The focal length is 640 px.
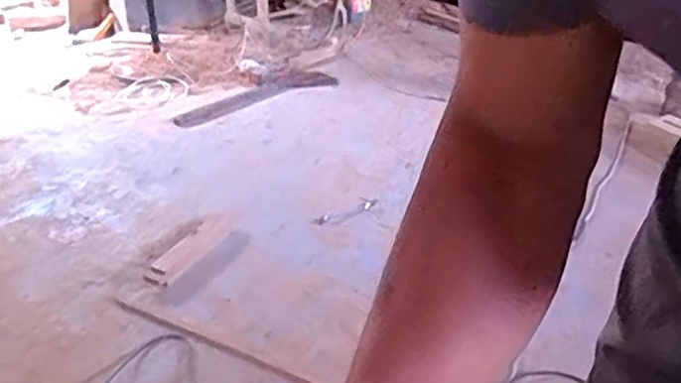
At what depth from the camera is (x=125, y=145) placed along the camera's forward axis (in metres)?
2.341

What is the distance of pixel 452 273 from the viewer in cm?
32.0

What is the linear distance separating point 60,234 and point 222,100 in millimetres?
1057

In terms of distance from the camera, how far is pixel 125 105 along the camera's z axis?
2.663m

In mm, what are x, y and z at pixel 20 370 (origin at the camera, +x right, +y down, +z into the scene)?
(-715, 400, 1424)

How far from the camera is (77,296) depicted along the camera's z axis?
5.453 ft

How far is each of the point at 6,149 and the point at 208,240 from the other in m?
1.052

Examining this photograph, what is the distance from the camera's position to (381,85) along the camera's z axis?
2828mm

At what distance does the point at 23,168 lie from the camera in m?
2.212

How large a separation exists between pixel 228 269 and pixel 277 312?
0.224 meters

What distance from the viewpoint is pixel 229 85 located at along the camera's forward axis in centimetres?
284.9

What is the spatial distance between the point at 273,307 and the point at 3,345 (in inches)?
25.05

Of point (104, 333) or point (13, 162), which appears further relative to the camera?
point (13, 162)

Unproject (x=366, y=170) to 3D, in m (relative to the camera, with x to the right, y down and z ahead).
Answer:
(0.093, -0.076, 2.257)

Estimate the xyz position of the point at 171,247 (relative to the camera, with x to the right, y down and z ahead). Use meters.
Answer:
(-0.474, 0.157, 1.785)

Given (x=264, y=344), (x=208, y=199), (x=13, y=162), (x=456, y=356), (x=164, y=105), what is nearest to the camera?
(x=456, y=356)

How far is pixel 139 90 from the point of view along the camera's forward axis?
278.6cm

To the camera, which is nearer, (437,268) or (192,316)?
(437,268)

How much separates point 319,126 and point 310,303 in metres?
1.079

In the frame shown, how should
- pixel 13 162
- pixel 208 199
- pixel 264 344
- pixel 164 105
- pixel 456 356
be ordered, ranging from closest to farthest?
pixel 456 356 < pixel 264 344 < pixel 208 199 < pixel 13 162 < pixel 164 105

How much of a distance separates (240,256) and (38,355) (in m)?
0.555

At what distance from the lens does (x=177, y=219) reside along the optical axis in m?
1.938

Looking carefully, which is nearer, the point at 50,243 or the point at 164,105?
the point at 50,243
